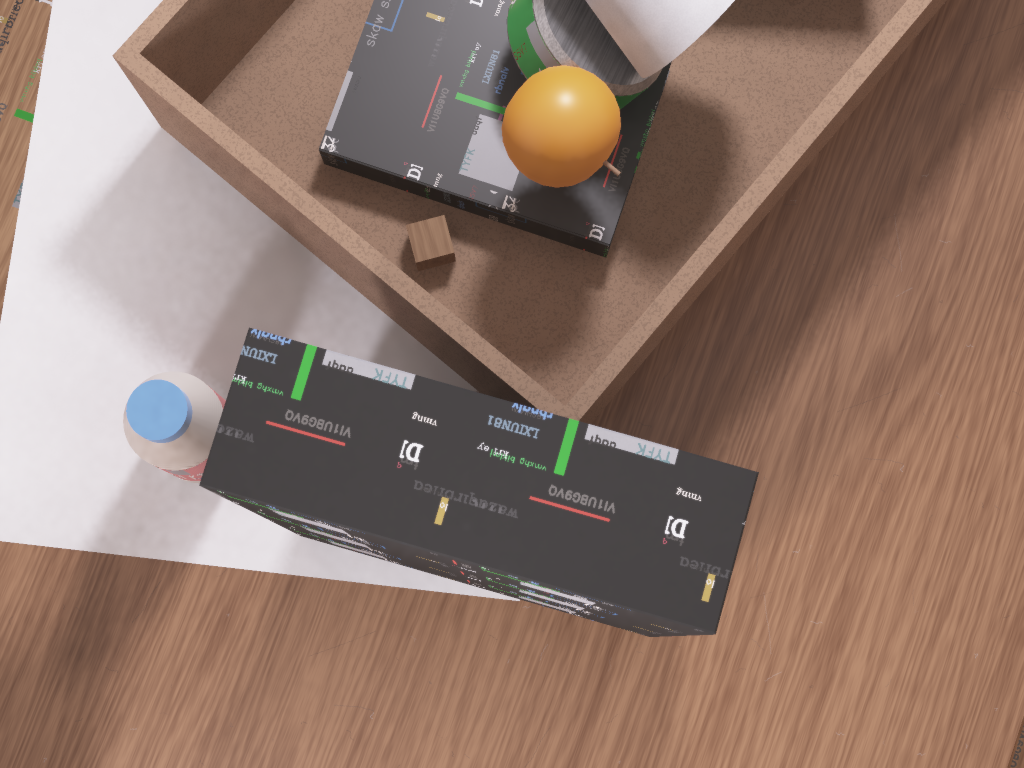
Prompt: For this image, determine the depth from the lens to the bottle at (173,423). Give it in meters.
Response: about 0.825m

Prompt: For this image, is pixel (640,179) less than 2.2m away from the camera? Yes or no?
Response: yes

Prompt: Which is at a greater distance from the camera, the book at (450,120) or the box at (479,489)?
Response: the book

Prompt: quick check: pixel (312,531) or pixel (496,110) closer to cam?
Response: pixel (312,531)

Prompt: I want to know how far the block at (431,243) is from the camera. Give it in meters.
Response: about 0.937m

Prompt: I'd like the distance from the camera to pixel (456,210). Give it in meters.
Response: about 0.962m

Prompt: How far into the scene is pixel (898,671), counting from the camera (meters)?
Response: about 0.926m

